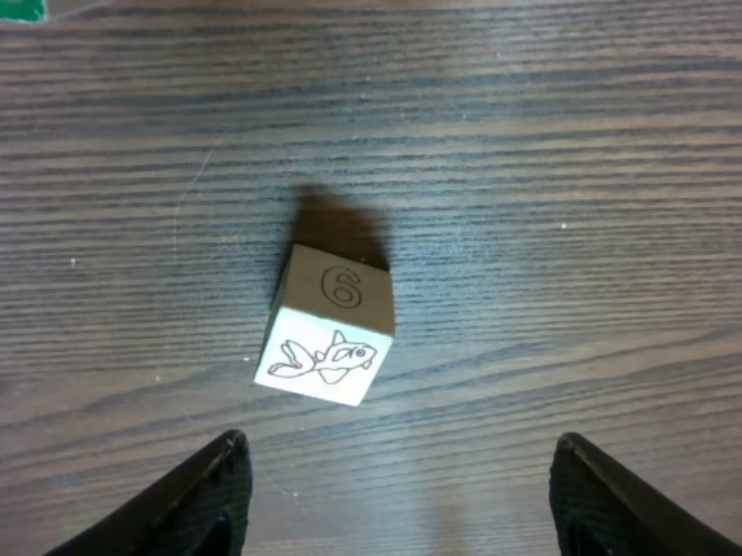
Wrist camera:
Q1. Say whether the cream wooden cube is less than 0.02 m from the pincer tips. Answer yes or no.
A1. no

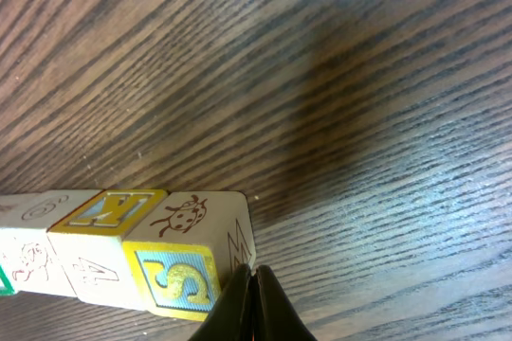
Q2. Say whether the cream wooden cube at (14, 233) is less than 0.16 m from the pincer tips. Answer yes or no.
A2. yes

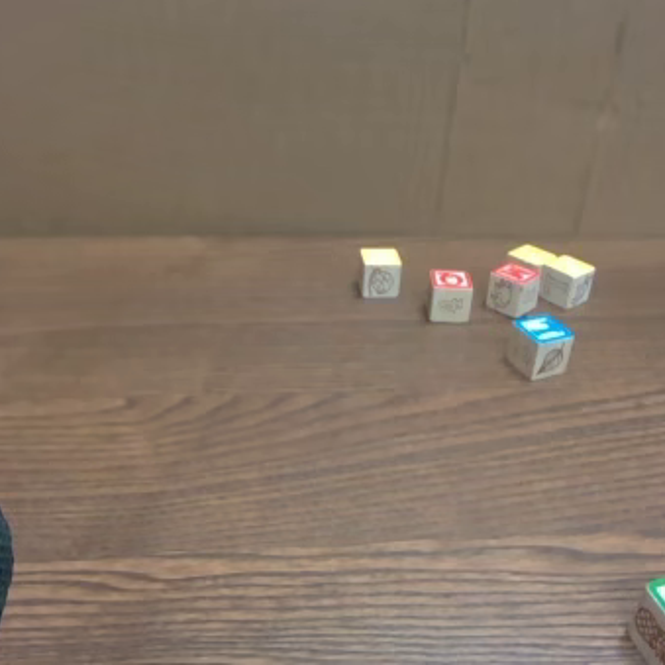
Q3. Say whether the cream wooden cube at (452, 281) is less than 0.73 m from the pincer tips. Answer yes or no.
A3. yes

